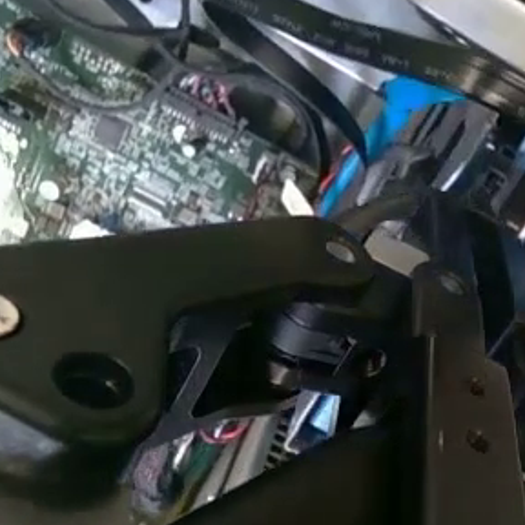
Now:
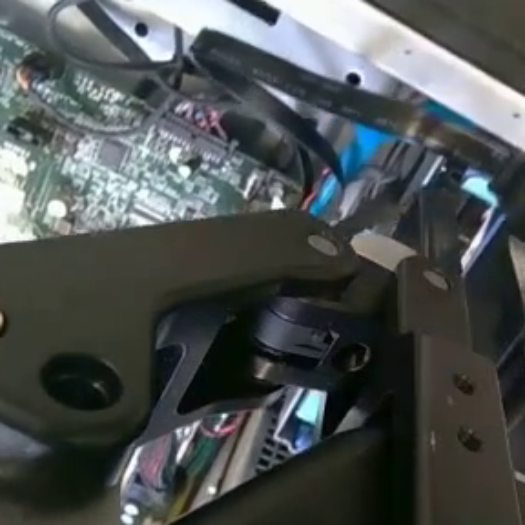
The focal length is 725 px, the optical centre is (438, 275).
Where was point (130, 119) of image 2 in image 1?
[130, 93]
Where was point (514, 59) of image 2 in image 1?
out of view
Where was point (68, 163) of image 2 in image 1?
[62, 140]
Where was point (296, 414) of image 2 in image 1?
[309, 418]
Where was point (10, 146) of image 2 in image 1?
out of view
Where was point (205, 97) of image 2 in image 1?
[212, 70]
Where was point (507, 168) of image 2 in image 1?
out of view
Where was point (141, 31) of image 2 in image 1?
out of view
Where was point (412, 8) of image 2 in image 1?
out of view
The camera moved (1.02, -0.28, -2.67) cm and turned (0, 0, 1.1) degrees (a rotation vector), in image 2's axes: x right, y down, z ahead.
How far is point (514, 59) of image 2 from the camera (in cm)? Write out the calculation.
Match in image 1: out of view, so can't triangulate
Depth by eye ~ 16.1 cm
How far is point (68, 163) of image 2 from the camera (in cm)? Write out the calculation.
Match in image 1: (62, 140)
Lens distortion: small
Corrected for the turn = (62, 140) rotated by (0, 0, -1.1) degrees = (59, 147)
Disparity in y = 147 - 163 = -16 px
Pixels from centre = 147 - 275 = -128 px
Depth = (focal length * move down - pixels from centre * move ahead) / disparity = (725 * (-0.28) - (-128) * (-2.67)) / (-16) = (-203 - 341.76) / (-16) = -544.76 / (-16) = 34.0 cm
